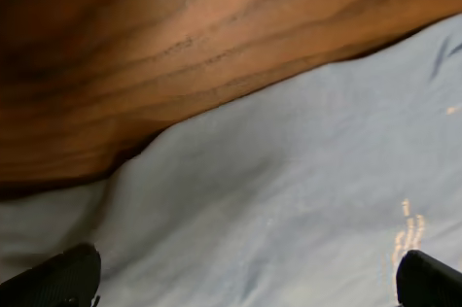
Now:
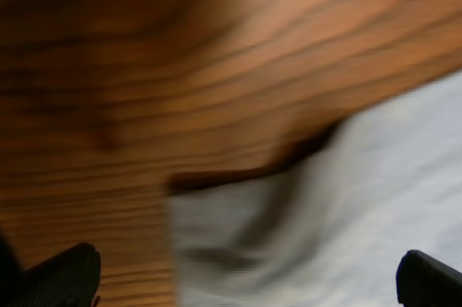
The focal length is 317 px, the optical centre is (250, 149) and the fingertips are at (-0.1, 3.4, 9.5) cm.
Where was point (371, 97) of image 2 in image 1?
[187, 111]
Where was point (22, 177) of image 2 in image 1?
out of view
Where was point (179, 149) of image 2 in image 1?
out of view
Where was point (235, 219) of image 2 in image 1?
[61, 224]
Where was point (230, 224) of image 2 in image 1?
[56, 230]
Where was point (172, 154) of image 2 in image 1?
out of view
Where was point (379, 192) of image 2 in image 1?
[208, 195]
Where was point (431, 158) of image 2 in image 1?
[248, 164]
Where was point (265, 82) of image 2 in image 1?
[83, 96]
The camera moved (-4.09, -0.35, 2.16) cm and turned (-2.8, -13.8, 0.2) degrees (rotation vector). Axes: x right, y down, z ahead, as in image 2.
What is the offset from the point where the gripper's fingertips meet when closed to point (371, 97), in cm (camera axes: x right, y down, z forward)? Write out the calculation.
Match in image 1: (187, 111)
Lens distortion: small
Corrected for the turn = (187, 111) rotated by (2.8, 13.8, -0.2) degrees = (264, 96)
Disparity in x = 264 - 371 = -107 px
Pixels from centre = 264 - 250 = 14 px
Depth = (focal length * move right - pixels from centre * move ahead) / disparity = (317 * (-4.09) - 14 * 2.16) / (-107) = (-1296.53 - 30.24) / (-107) = -1326.77 / (-107) = 12.4 cm
Right of the camera = (x - centre x) * depth / focal length = (371 - 250) * 12.4 / 317 = 4.7 cm
Down from the camera = (y - centre y) * depth / focal length = (97 - 149) * 12.4 / 317 = -2.0 cm
From the fingertips = (right, down, depth) - fingertips = (4.7, -2.0, 12.4) - (-0.1, 3.4, 9.5) = (4.8, -5.4, 2.9) cm
Would closing now pinch that exact spot? no
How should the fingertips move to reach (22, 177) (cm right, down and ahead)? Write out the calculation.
Match in image 1: out of view, so can't triangulate
Estimated depth: about 11.9 cm
Right of the camera = (x - centre x) * depth / focal length = (22 - 250) * 11.9 / 317 = -8.6 cm
Down from the camera = (y - centre y) * depth / focal length = (177 - 149) * 11.9 / 317 = 1.1 cm
From the fingertips = (right, down, depth) - fingertips = (-8.6, 1.1, 11.9) - (-0.1, 3.4, 9.5) = (-8.5, -2.3, 2.4) cm
Would closing now pinch that exact spot? no
